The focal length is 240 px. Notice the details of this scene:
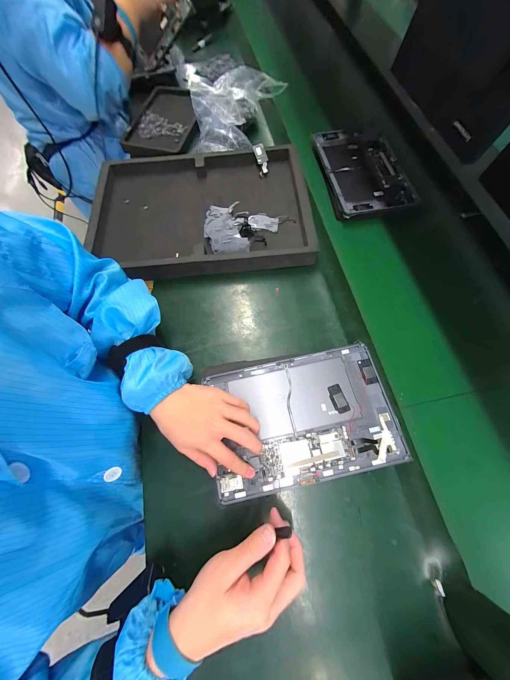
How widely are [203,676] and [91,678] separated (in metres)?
0.12

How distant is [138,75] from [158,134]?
0.26m

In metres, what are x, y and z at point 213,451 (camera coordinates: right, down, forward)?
(-0.051, 0.136, 0.290)

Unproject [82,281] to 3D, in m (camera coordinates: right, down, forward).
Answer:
(-0.216, -0.074, 0.297)

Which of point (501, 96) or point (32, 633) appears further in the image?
point (501, 96)

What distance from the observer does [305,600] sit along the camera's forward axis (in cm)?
28.3

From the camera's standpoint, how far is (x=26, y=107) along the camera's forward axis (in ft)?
1.98

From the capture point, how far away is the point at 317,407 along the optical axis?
34.2cm

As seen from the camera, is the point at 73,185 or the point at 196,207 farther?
the point at 73,185

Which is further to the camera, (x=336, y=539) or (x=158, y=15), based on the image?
(x=158, y=15)

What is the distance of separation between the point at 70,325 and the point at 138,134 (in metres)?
0.58

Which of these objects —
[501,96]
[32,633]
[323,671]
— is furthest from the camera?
[501,96]

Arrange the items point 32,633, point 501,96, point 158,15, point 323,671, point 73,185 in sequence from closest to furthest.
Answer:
point 32,633 → point 323,671 → point 501,96 → point 158,15 → point 73,185

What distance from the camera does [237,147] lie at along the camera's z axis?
20.52 inches

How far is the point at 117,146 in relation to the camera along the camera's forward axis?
71.0 centimetres

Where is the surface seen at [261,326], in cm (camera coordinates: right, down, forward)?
(1.1, -2.3, 41.4)

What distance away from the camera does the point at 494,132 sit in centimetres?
47.8

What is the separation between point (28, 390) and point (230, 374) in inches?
8.64

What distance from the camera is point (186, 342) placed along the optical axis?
405 millimetres

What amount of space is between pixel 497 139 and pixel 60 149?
1.10 metres

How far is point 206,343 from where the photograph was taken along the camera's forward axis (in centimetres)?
40.5

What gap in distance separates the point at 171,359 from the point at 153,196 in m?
0.41

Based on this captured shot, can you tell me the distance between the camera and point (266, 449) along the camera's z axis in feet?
1.06
